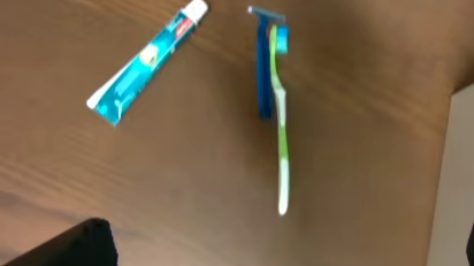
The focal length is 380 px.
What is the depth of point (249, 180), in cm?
34.7
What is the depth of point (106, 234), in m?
0.09
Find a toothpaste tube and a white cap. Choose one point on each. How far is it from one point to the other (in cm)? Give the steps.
Toothpaste tube: at (112, 100), depth ≈ 34.3 cm
White cap: at (196, 9), depth ≈ 37.1 cm
Offset in the image plane ≈ 11.5 cm
Depth offset = 37.1 - 34.3 = 2.8 cm
Straight-line distance = √(offset in the image plane² + depth offset²) = √(11.5² + 2.8²) = 11.8 cm
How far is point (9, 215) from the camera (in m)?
0.31
